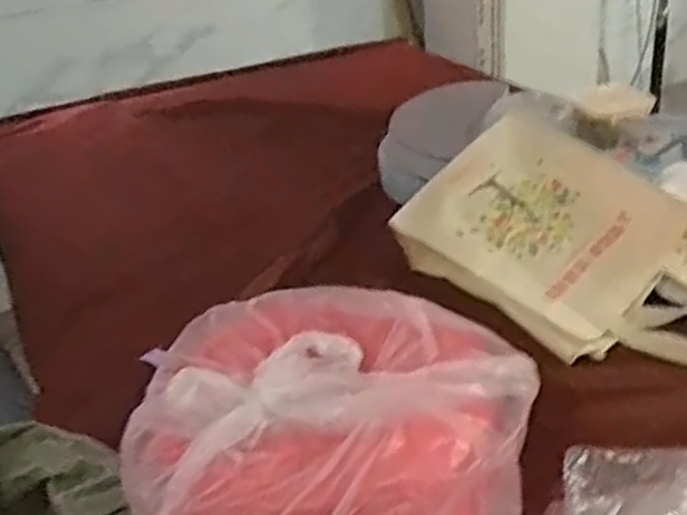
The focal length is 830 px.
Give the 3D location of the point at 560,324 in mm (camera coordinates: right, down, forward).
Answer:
(237, 73, 898)

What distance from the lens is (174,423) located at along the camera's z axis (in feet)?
2.172

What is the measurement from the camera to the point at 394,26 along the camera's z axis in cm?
238.0

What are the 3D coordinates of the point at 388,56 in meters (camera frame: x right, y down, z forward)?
(0.107, -0.476, 1.930)

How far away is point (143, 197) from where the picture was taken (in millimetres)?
1689

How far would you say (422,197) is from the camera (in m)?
1.008

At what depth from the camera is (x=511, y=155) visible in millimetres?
1030

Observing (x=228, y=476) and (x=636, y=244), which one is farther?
(x=636, y=244)

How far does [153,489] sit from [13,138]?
101.3 centimetres

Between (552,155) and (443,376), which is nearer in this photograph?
(443,376)

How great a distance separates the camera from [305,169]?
183.3 centimetres

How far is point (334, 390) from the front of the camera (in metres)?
0.648

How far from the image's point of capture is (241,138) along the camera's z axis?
1764mm

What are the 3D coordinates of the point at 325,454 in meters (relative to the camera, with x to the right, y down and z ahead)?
(-0.013, 0.145, 0.626)

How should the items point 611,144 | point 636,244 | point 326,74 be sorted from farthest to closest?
point 326,74, point 611,144, point 636,244

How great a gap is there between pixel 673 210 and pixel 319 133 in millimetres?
1017

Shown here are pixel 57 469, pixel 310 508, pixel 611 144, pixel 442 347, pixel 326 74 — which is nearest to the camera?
pixel 310 508

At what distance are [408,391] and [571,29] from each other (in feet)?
5.994

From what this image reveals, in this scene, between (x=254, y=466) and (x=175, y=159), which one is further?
(x=175, y=159)

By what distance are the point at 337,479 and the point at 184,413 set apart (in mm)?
132

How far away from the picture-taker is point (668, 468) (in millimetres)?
554

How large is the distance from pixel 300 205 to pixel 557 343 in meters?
1.016

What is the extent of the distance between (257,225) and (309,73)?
37.8 centimetres
